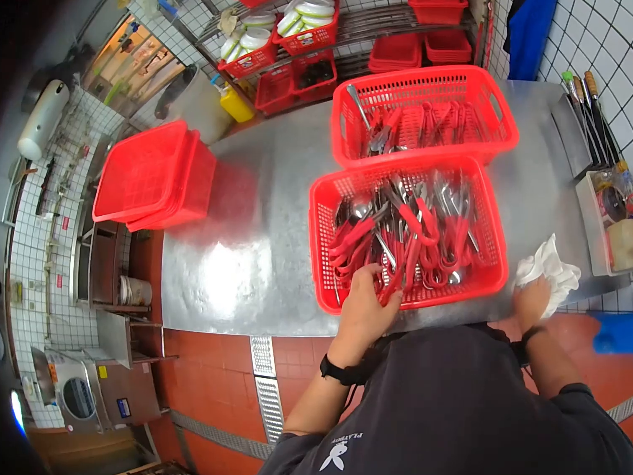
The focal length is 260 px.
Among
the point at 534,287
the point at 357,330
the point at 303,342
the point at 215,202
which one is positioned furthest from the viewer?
the point at 303,342

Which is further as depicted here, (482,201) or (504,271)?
(482,201)

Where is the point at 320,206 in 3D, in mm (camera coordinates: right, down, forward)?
(10, -79, 657)

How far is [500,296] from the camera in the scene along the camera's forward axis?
0.51 m

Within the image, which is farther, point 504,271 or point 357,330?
point 504,271

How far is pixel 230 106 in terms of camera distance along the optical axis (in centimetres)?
194.8

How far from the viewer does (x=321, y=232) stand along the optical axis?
63.4 cm

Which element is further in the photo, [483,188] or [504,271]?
[483,188]

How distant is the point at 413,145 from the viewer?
70.1cm

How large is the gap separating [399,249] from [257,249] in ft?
1.57

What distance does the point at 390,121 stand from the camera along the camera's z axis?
2.236 ft

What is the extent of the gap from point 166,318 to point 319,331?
76.2cm

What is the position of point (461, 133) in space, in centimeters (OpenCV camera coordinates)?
(41.9, -32.6, 64.0)

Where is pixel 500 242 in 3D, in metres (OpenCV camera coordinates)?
(0.384, 0.007, 0.443)

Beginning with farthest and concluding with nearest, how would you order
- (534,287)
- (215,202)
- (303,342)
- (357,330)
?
1. (303,342)
2. (215,202)
3. (534,287)
4. (357,330)

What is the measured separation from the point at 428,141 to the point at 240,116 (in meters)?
2.01

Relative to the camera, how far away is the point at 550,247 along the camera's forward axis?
47.5 centimetres

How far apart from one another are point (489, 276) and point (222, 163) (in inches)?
39.62

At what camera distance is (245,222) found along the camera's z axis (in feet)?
2.88

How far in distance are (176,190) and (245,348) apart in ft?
4.46

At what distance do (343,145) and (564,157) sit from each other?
71.4 cm

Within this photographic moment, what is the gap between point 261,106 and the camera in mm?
2052

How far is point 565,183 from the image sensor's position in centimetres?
49.7
